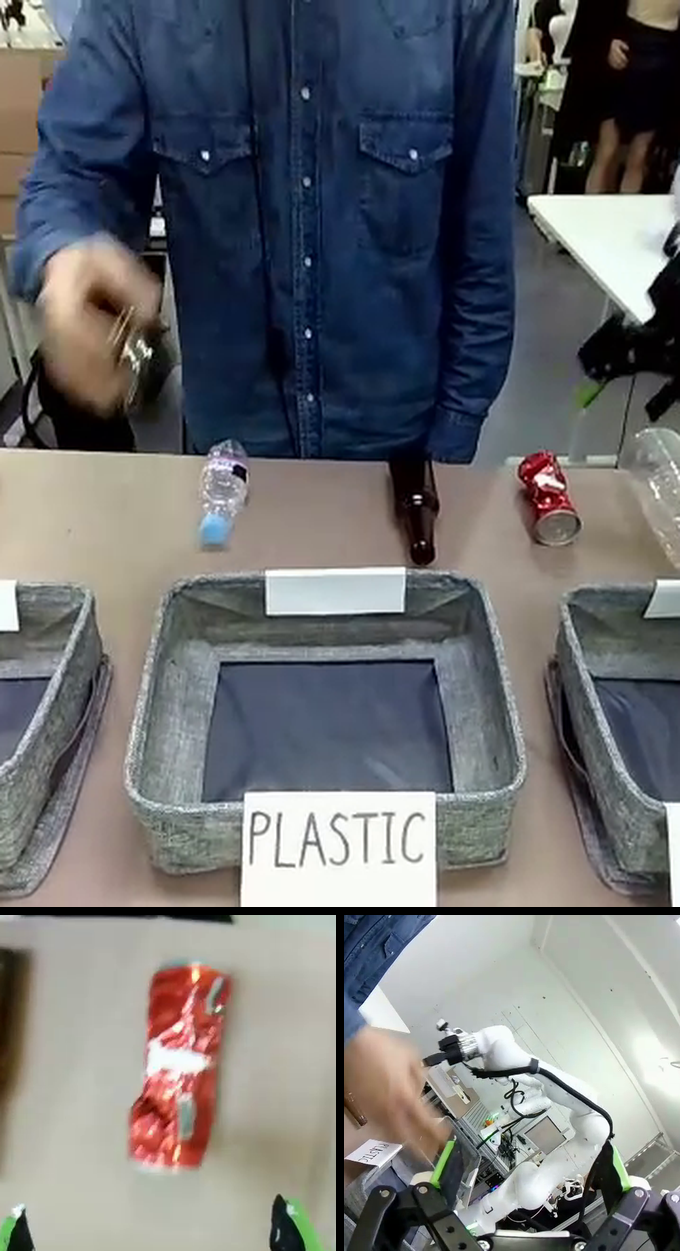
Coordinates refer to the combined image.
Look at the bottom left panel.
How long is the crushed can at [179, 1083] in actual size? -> ~12.8 cm
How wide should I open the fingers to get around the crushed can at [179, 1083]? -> ~4.6 cm
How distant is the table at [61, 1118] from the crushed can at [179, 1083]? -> ~11.6 cm
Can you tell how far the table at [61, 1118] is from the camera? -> ~35.2 cm
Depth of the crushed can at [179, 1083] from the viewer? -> ~27.6 cm
